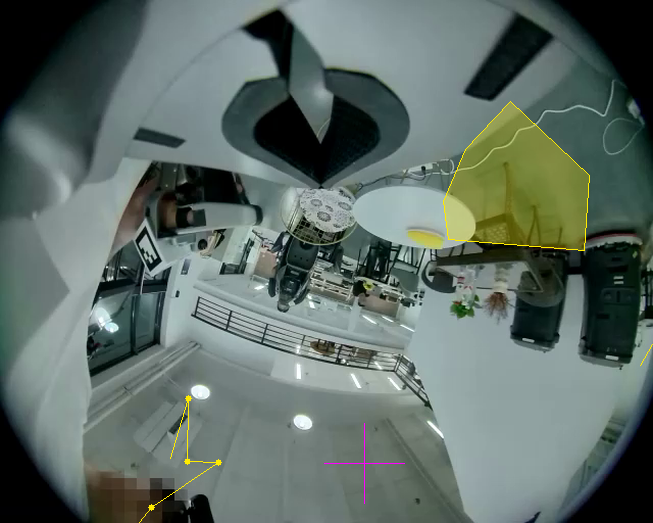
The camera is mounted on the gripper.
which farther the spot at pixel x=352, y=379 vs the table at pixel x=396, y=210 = the spot at pixel x=352, y=379
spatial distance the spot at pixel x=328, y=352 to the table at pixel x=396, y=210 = 5.47 metres
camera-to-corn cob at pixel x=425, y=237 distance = 0.57 metres
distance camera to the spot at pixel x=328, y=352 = 4.89 metres
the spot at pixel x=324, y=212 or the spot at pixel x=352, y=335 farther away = the spot at pixel x=352, y=335
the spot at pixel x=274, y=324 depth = 4.07 metres
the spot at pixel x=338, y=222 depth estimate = 1.08 metres
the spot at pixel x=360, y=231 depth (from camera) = 2.57 metres
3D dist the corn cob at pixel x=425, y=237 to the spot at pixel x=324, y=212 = 0.68 metres
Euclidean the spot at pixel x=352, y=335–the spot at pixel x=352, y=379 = 2.63 metres
